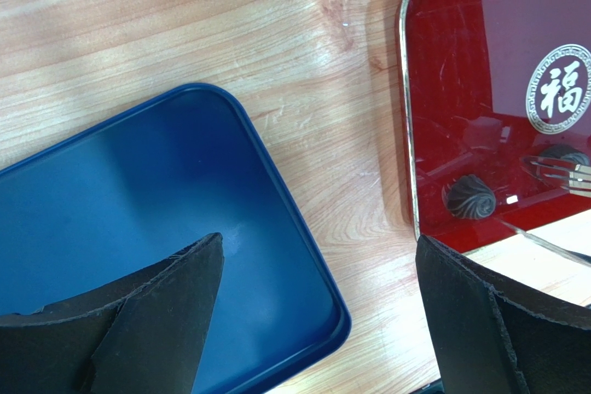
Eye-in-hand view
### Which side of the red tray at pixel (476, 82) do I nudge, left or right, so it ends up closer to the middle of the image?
right

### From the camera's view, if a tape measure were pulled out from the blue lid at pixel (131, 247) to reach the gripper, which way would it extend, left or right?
right

